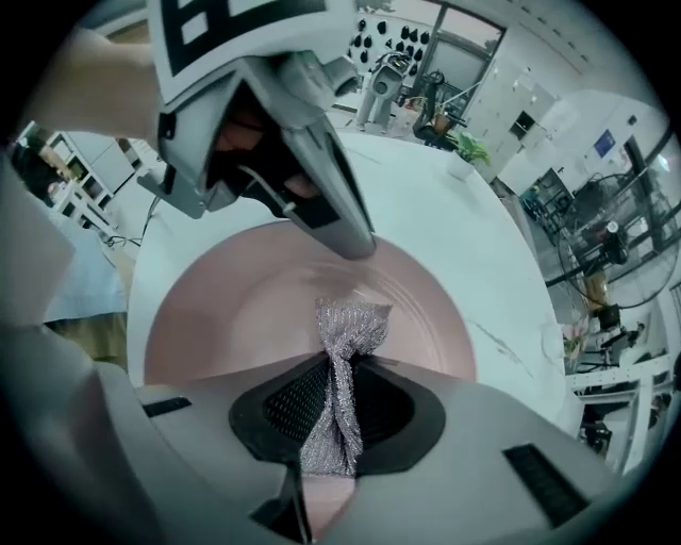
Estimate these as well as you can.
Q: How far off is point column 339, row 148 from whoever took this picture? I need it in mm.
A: 100 mm
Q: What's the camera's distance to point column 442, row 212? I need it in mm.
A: 210 mm
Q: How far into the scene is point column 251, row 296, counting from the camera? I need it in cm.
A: 13 cm
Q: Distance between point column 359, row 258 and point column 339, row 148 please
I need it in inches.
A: 3 in
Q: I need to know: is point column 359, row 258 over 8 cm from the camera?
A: yes
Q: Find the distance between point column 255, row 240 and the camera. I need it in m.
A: 0.12 m
